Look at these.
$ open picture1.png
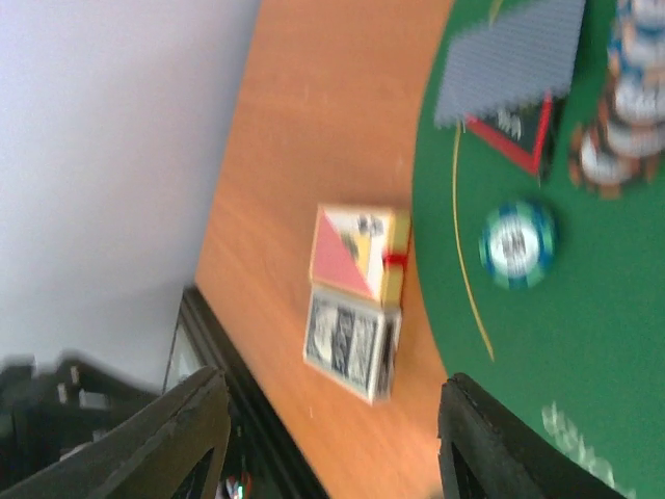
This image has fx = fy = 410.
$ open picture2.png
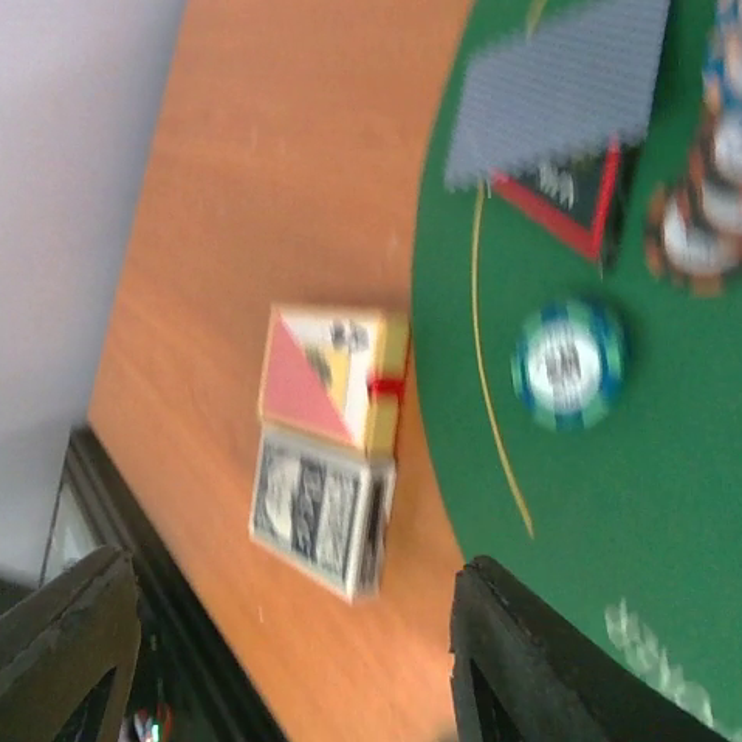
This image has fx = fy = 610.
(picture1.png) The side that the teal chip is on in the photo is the right.
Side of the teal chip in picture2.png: right.
